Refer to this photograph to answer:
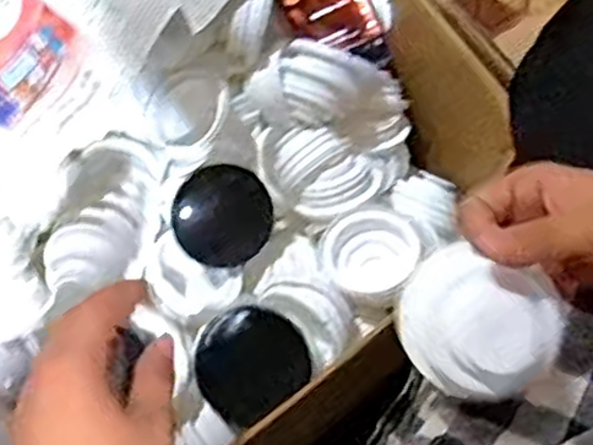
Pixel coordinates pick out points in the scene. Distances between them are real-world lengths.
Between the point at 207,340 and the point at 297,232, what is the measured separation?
0.17 meters

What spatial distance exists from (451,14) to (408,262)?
28.2cm

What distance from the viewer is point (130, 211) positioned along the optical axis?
0.63m

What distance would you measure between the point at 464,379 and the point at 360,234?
0.27 metres

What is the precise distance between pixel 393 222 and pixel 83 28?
0.30 m

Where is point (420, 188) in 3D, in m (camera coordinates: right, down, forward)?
(0.114, -0.036, 0.743)

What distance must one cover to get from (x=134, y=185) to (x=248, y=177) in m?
0.10

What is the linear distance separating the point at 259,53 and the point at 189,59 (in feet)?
0.21

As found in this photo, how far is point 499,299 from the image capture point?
400mm

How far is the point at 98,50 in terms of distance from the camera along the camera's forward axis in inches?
22.68

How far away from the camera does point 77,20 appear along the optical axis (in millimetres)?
580

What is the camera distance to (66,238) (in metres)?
0.61

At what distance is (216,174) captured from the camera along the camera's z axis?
65.7 cm

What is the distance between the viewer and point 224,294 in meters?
0.68

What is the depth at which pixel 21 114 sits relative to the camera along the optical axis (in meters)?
0.59

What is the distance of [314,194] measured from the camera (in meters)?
0.68

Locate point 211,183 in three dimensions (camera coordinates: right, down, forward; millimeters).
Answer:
(-78, -36, 659)

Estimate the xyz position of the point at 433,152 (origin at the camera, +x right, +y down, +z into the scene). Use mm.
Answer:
(132, -73, 779)
